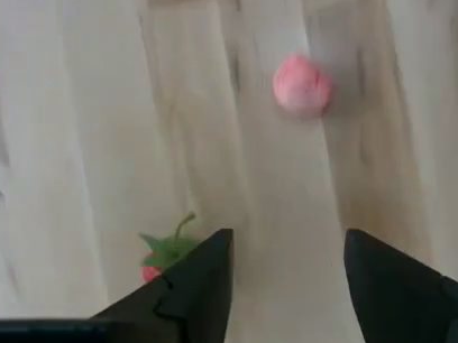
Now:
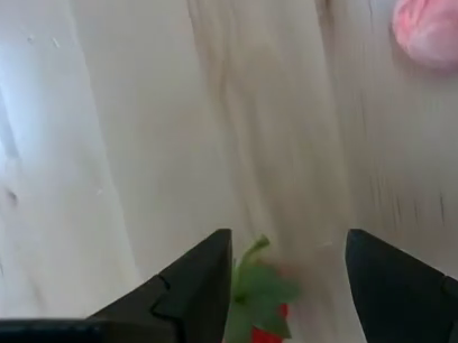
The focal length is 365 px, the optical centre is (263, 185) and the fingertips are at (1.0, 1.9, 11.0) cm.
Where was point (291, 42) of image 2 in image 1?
[215, 95]
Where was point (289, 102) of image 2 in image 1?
[212, 131]
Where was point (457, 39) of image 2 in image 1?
[302, 95]
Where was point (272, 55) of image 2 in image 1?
[203, 103]
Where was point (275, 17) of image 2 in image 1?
[205, 79]
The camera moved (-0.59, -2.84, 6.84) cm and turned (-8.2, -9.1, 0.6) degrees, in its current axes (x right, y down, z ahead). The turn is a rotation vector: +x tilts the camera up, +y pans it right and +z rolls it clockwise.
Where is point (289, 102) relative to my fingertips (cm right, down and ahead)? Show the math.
In image 1: (212, 131)
Lens distortion: small
Without the rotation = (212, 131) rotated by (8.2, 9.1, -0.6) degrees = (269, 77)
Parallax in y = 77 - 102 = -25 px
Pixels from centre = 77 - 185 = -108 px
Depth = (focal length × move down - pixels from centre × move ahead) / parallax = (365 × (-2.84) - (-108) × 6.84) / (-25) = (-1036.6 - (-738.72)) / (-25) = -297.88 / (-25) = 11.9 cm
Right of the camera = (x - centre x) × depth / focal length = (289 - 263) × 11.9 / 365 = 0.8 cm
Down from the camera = (y - centre y) × depth / focal length = (102 - 185) × 11.9 / 365 = -2.7 cm
From the fingertips = (right, down, depth) - fingertips = (0.8, -2.7, 11.9) - (1.0, 1.9, 11.0) = (-0.2, -4.6, 0.9) cm
Between the fingers? no
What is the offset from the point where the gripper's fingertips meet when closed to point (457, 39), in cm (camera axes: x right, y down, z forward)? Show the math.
In image 1: (302, 95)
Lens distortion: small
Without the rotation = (302, 95) rotated by (8.2, 9.1, -0.6) degrees = (364, 32)
Parallax in x = 364 - 457 = -93 px
Pixels from centre = 364 - 263 = 101 px
Depth = (focal length × move right - pixels from centre × move ahead) / parallax = (365 × (-0.59) - 101 × 6.84) / (-93) = (-215.35 - 690.84) / (-93) = -906.19 / (-93) = 9.7 cm
Right of the camera = (x - centre x) × depth / focal length = (457 - 263) × 9.7 / 365 = 5.2 cm
Down from the camera = (y - centre y) × depth / focal length = (39 - 185) × 9.7 / 365 = -3.9 cm
From the fingertips = (right, down, depth) - fingertips = (5.2, -3.9, 9.7) - (1.0, 1.9, 11.0) = (4.2, -5.8, -1.3) cm
Between the fingers? no
